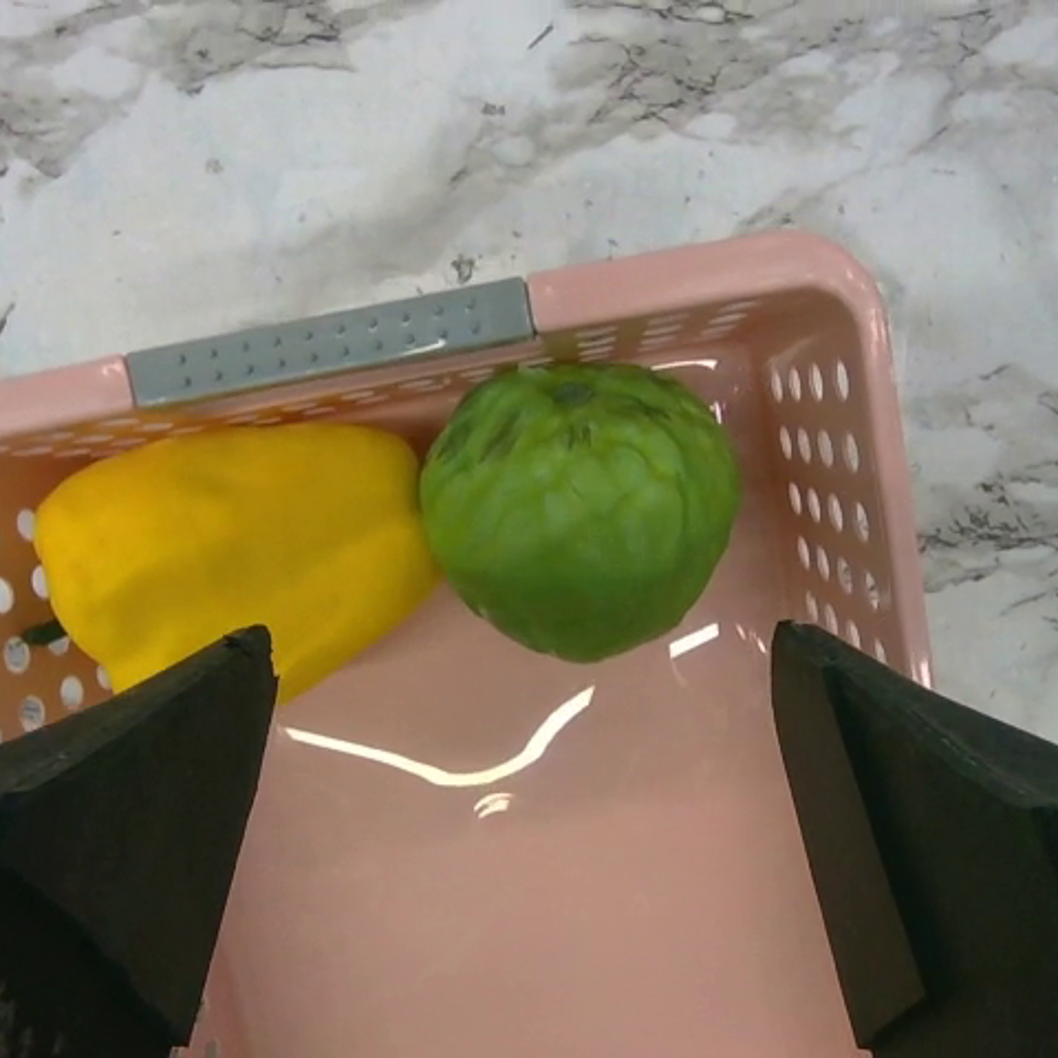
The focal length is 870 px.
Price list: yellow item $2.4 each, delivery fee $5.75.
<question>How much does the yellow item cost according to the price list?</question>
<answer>$2.4 each</answer>
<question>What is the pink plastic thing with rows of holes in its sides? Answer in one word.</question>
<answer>Basket</answer>
<question>For the green fruit at 580,508, is its width over 20 centimeters?</question>
<answer>no</answer>
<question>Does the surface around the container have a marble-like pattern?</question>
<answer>Yes, it does.</answer>
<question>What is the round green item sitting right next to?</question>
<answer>It is next to the yellow pepper, inside the pink basket.</answer>
